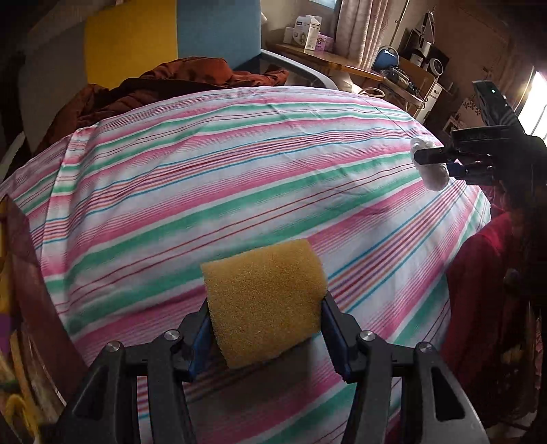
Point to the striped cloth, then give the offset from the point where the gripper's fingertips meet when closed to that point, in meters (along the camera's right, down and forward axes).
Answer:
[239,170], offset (-0.031, -0.107, 0.082)

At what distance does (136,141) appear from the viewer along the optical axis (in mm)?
218

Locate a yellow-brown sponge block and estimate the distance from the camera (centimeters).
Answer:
(263, 290), 9.8 centimeters

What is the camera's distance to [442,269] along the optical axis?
184mm

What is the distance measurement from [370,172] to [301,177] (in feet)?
0.359

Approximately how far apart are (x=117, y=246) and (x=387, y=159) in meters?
0.378

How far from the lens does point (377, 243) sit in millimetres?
189

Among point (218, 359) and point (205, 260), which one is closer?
point (218, 359)

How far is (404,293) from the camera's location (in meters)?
0.162

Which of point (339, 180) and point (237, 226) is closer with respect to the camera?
point (237, 226)

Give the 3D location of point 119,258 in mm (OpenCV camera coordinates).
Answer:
(-122, 16, 140)

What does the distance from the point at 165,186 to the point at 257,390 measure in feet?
0.632

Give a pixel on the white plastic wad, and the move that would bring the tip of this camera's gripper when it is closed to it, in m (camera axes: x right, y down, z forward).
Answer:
(436, 178), offset (0.209, -0.110, 0.061)

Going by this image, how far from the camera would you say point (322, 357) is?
0.417 ft

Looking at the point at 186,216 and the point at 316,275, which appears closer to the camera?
the point at 316,275

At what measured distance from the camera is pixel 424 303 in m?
0.159

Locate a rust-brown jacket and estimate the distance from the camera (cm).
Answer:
(170, 81), 33.5 cm

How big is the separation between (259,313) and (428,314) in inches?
6.95

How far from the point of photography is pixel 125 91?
0.314 m

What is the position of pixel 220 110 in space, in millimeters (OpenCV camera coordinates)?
(-76, -202, 280)

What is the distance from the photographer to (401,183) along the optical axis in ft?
0.845
